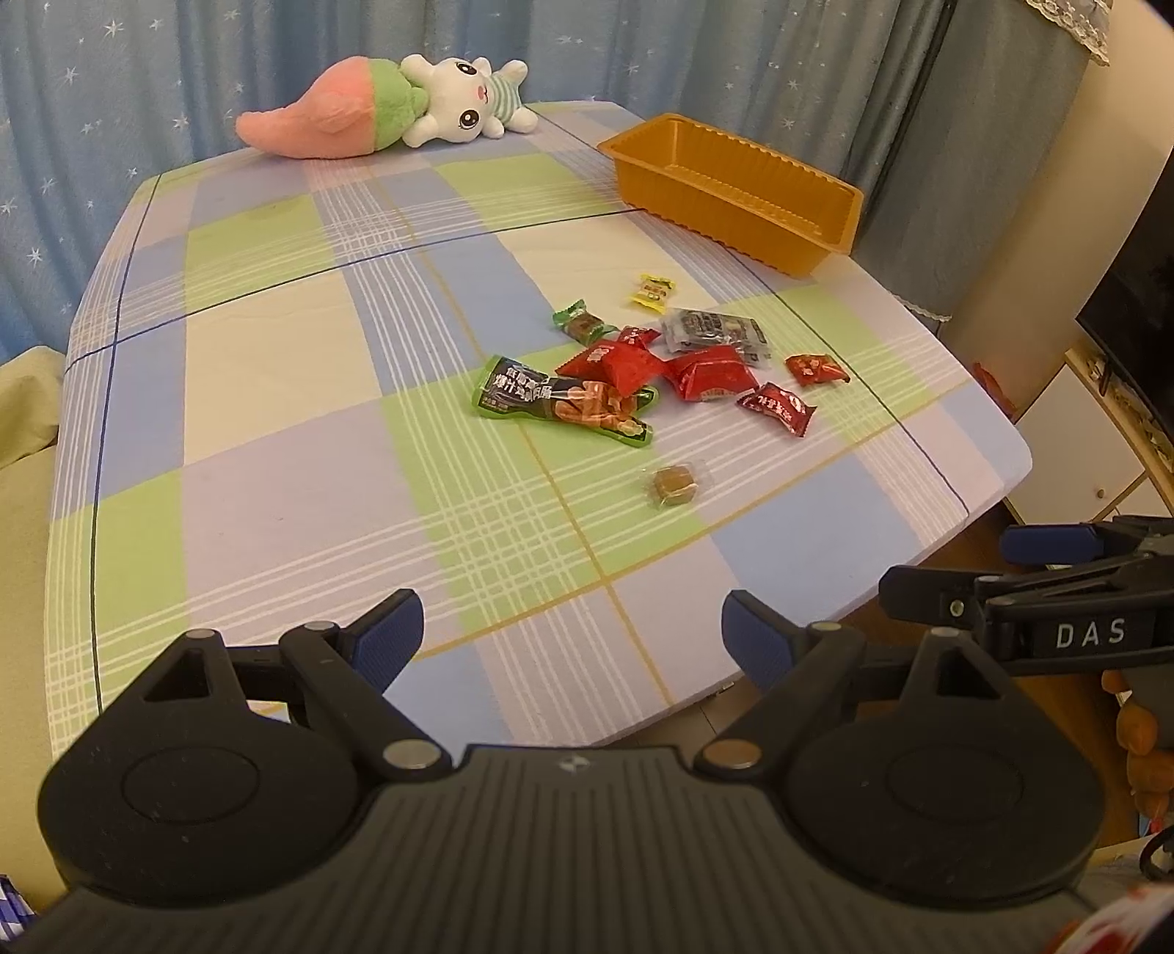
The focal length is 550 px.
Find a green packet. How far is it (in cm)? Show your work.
Pixel: (507, 389)
Endpoints: (477, 382), (633, 415)
Size in the image = √((633 - 477)² + (415 - 382)²) = 159 px
Physical size ≈ 10.2 cm
Distance = focal length × physical size / size in the image = 550 × 10.2 / 159 = 35.3 cm
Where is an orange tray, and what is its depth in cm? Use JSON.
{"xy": [703, 194], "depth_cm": 47.4}
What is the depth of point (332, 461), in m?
0.312
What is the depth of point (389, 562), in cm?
28.0
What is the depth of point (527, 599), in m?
0.278
